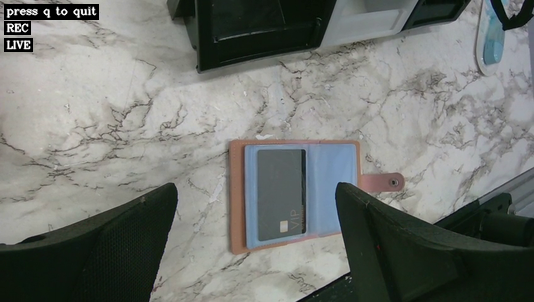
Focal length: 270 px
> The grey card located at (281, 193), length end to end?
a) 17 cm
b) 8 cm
b
